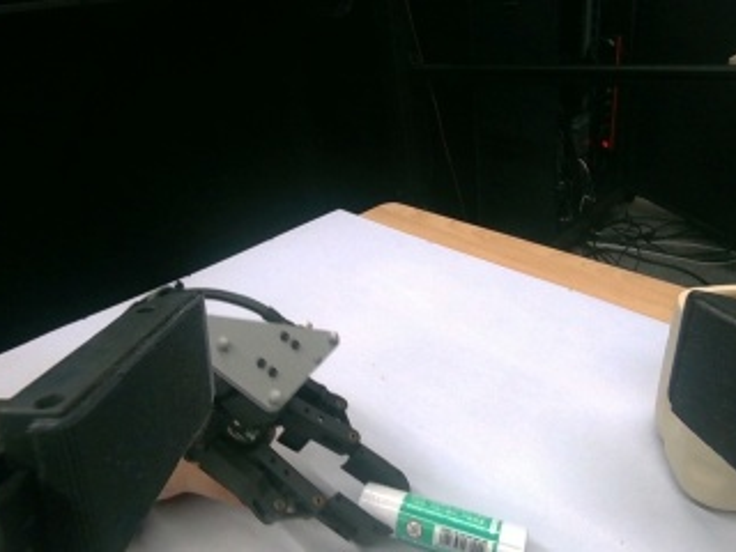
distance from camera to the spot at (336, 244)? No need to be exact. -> 667 mm
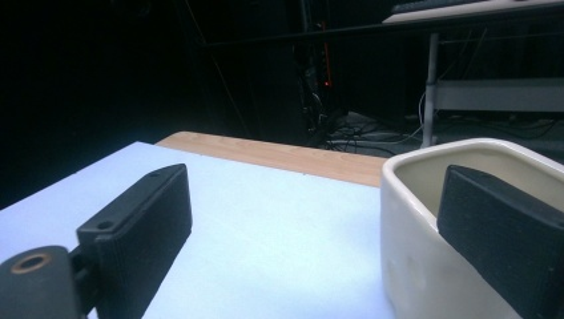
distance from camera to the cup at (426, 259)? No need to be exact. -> 128 mm
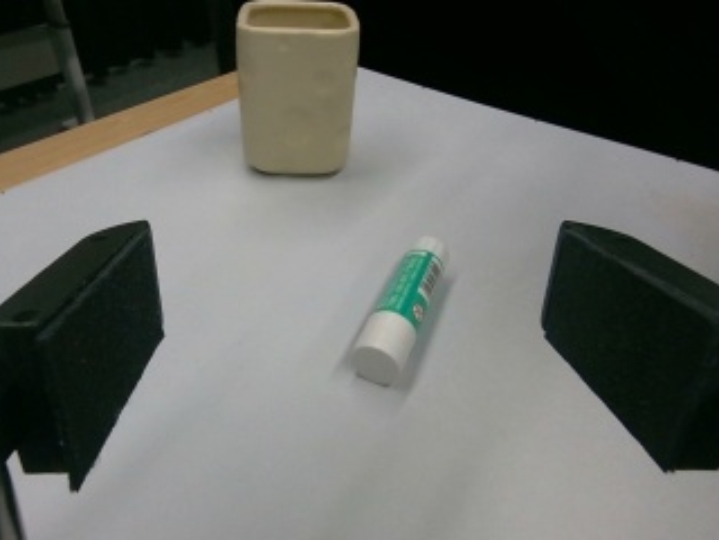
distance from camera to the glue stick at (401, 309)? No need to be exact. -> 246 mm
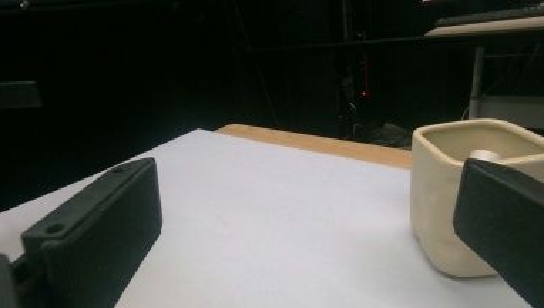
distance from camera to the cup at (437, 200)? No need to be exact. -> 232 mm
